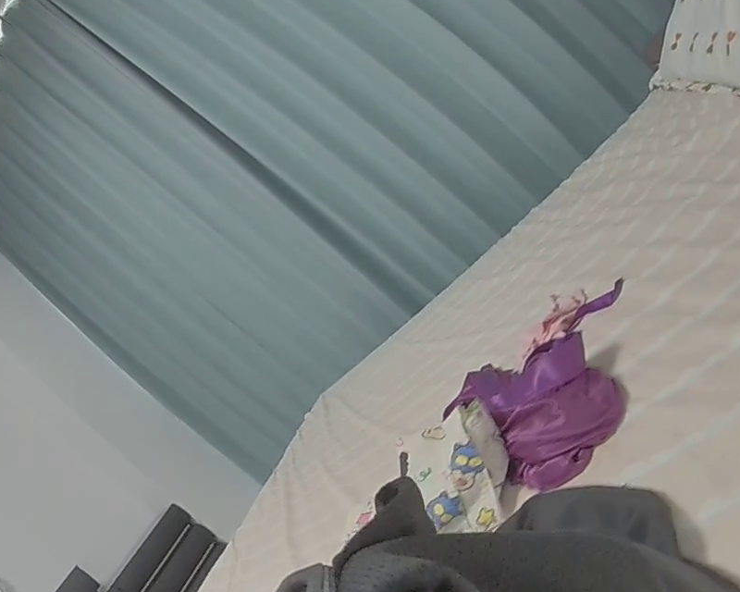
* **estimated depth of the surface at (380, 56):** 5.1 ft
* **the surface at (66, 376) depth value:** 8.3 ft
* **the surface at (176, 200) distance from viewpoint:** 6.8 ft
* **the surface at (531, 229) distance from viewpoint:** 3.9 ft
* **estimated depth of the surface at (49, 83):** 6.5 ft
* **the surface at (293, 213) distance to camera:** 6.3 ft
